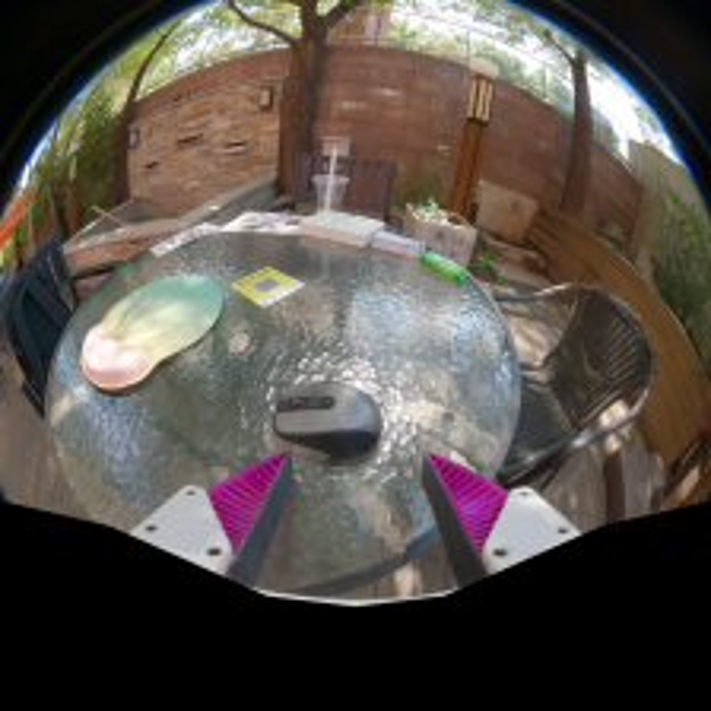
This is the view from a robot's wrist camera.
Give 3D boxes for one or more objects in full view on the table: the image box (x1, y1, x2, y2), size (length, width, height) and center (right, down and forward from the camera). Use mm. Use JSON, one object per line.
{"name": "black computer mouse", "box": [273, 381, 381, 460], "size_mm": [87, 53, 32], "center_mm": [-23, 54, 228]}

